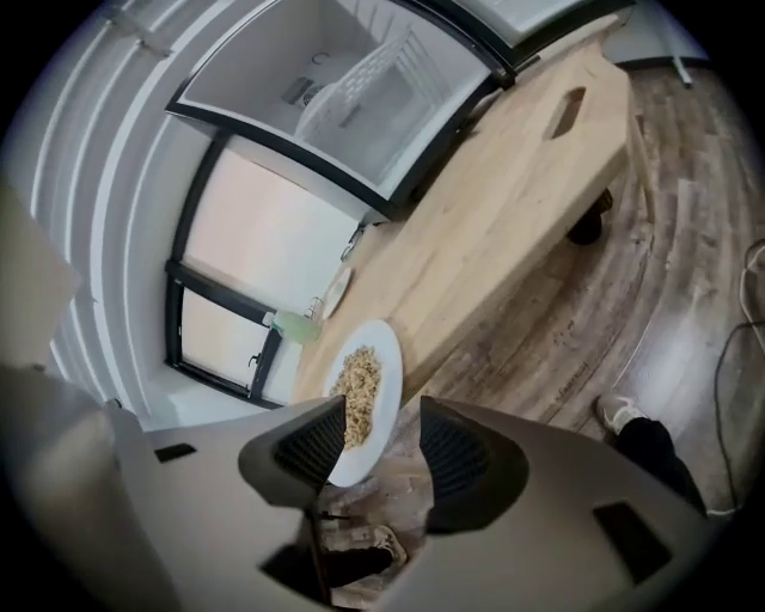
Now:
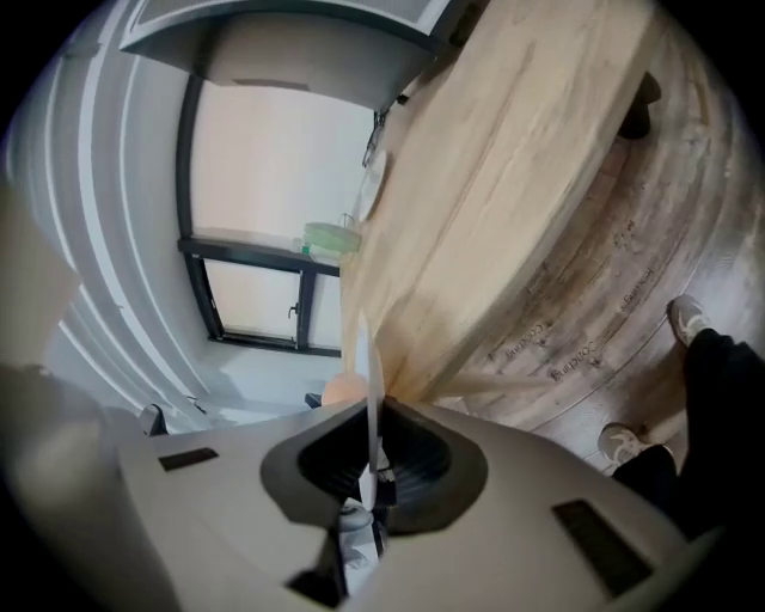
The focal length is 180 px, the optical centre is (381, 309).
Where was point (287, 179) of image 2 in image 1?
[279, 244]
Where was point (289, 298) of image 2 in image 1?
[254, 347]
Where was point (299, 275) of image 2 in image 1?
[268, 330]
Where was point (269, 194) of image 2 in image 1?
[260, 251]
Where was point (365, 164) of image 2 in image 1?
[342, 258]
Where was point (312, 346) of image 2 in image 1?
[265, 398]
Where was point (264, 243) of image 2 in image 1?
[244, 292]
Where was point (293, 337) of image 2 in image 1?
[248, 385]
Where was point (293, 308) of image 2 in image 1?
[254, 358]
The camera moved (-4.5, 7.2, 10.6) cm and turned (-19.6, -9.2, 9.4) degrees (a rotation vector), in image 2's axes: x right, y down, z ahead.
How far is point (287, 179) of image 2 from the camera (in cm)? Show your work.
In image 1: (279, 244)
Lens distortion: too large to triangulate
Estimated depth ≈ 75.4 cm
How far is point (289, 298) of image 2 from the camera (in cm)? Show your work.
In image 1: (254, 347)
Lens distortion: too large to triangulate
Estimated depth ≈ 124.5 cm
